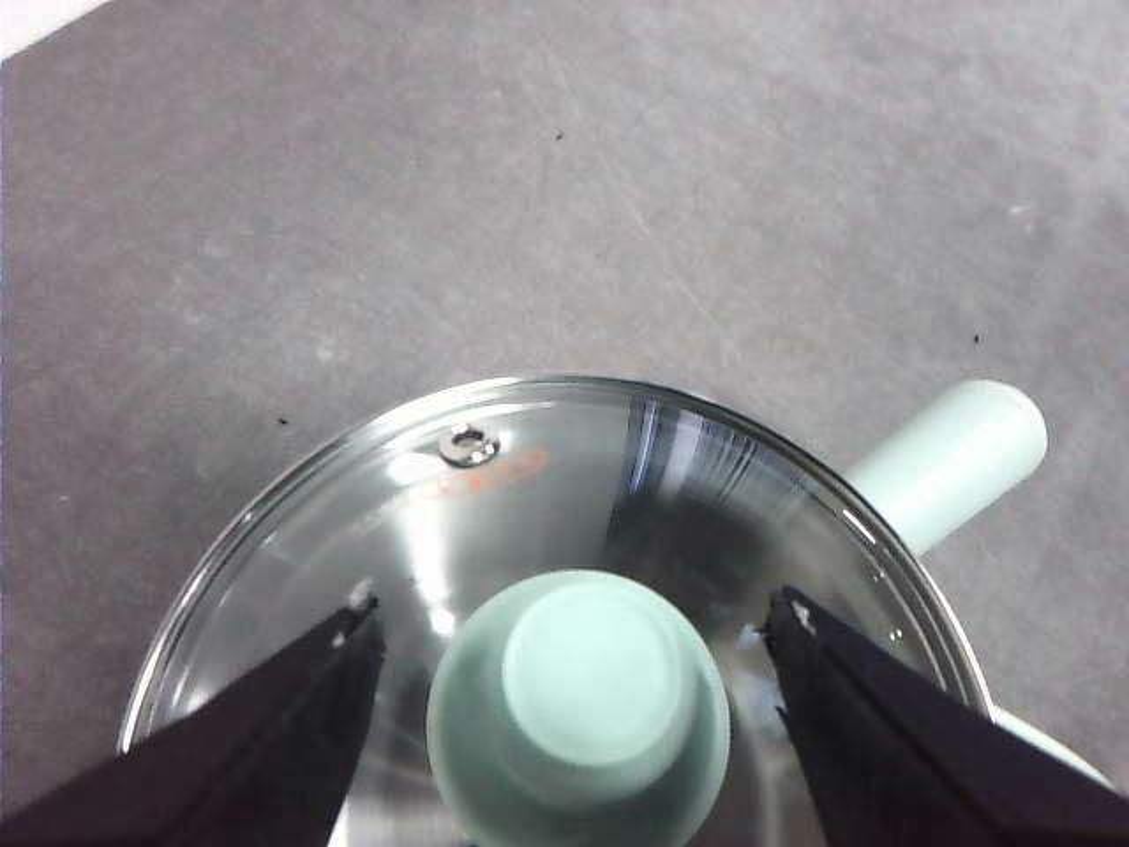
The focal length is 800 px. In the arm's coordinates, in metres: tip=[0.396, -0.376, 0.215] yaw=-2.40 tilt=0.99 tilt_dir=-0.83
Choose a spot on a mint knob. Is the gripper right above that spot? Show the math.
Mint knob: at (579, 710)
Where the gripper would land: (584, 616)
Error right in the picture ≈ -0.001 m
Error up in the picture ≈ -0.016 m
Picture right, in the arm's axes = (cos(yaw), sin(yaw)) = (cos(-2.40), sin(-2.40)) = (-0.737, -0.675)
Picture up, in the arm's axes = (-sin(yaw), cos(yaw)) = (0.675, -0.737)
Move = error right × picture right + error up × picture up = -0.001 × (-0.737, -0.675) + (-0.016) × (0.675, -0.737) = (-0.010, 0.012) m
Goal = tip + move = (0.396, -0.376) + (-0.010, 0.012) = (0.386, -0.364) m
Distance to move = √((-0.010)² + 0.012²) = 0.016 m
Lined up (within 0.02 m)? 0.016 < 0.02, so yes
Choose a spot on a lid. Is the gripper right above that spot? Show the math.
Lid: at (530, 530)
Where the gripper would land: (584, 616)
Error right in the picture ≈ -0.012 m
Error up in the picture ≈ 0.041 m
Picture right, in the arm's axes = (cos(yaw), sin(yaw)) = (cos(-2.40), sin(-2.40)) = (-0.737, -0.675)
Picture up, in the arm's axes = (-sin(yaw), cos(yaw)) = (0.675, -0.737)
Move = error right × picture right + error up × picture up = -0.012 × (-0.737, -0.675) + 0.041 × (0.675, -0.737) = (0.037, -0.022) m
Goal = tip + move = (0.396, -0.376) + (0.037, -0.022) = (0.433, -0.398) m
Distance to move = √(0.037² + (-0.022)²) = 0.043 m
Lined up (within 0.02 m)? 0.043 ≥ 0.02, so no
